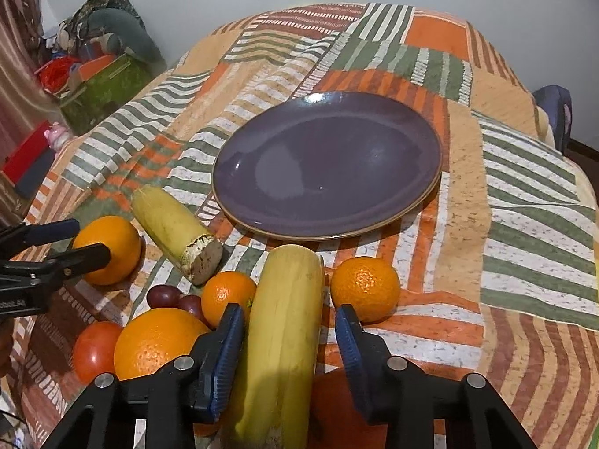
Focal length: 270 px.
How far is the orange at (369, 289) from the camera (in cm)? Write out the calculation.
True size ≈ 3.6 cm
Edges: (335, 270), (396, 305)
Size in the image = √((396 − 335)² + (305 − 270)²) = 70 px
Distance = focal length × true size / size in the image = 270 × 3.6 / 70 = 13.9 cm
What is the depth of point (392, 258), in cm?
16.0
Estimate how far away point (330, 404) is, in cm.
10.8
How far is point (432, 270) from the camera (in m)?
0.16
